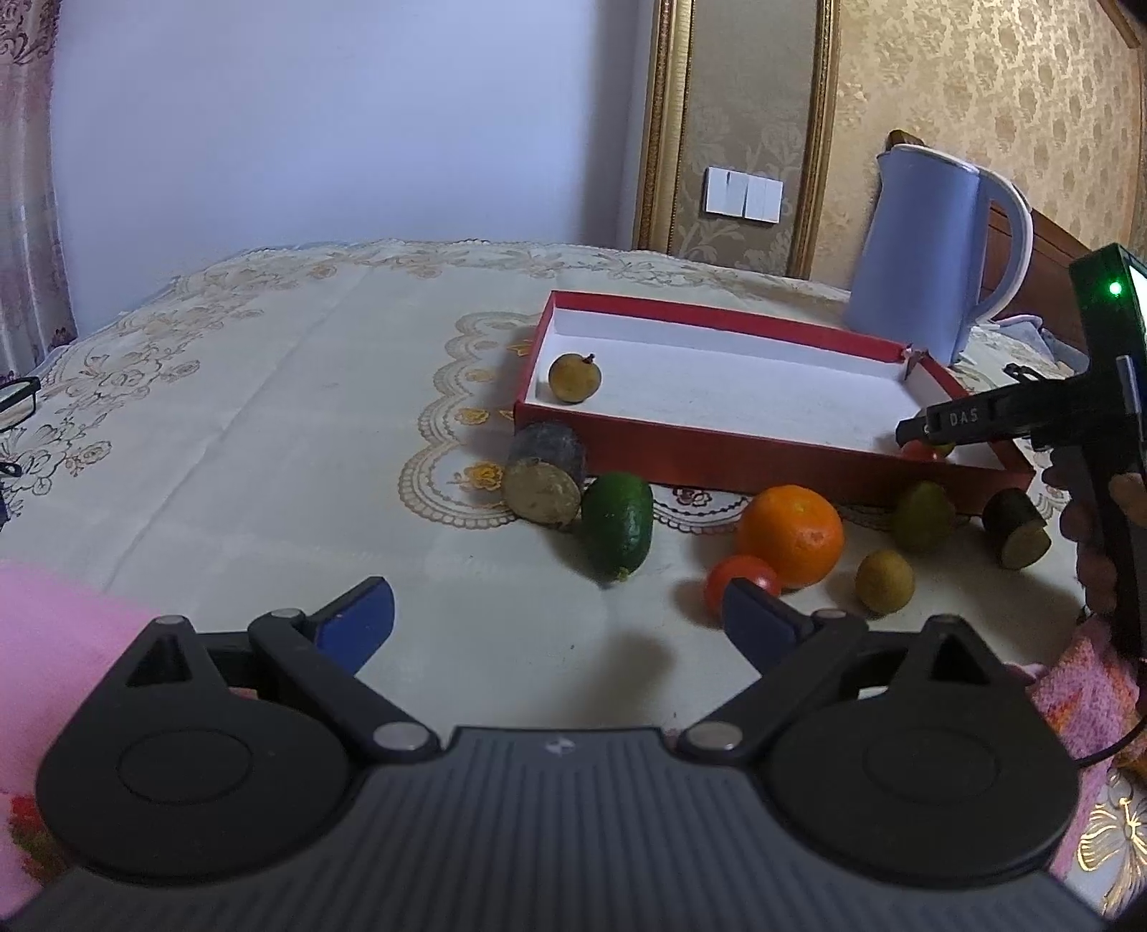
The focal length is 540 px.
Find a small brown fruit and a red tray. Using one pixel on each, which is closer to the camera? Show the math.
Small brown fruit: at (575, 376), depth ≈ 29.0 cm
Red tray: at (707, 396), depth ≈ 32.6 cm
Comparison: 29.0 < 32.6
Closer to the camera: small brown fruit
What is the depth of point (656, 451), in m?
0.233
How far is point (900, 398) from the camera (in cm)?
35.8
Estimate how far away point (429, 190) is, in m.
0.860
